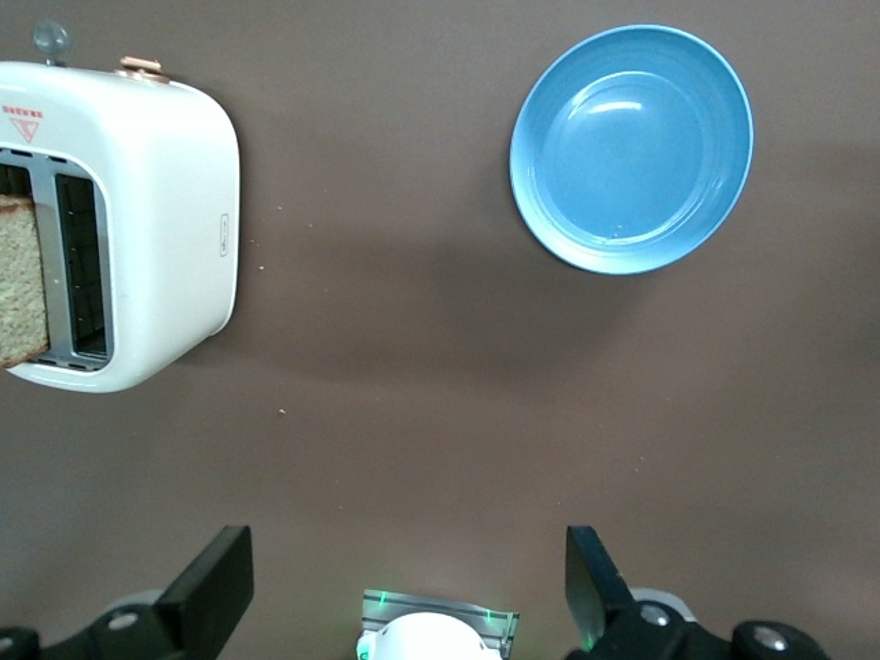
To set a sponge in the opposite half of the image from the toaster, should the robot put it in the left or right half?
Right.
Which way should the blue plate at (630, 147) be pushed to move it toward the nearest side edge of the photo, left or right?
Right.
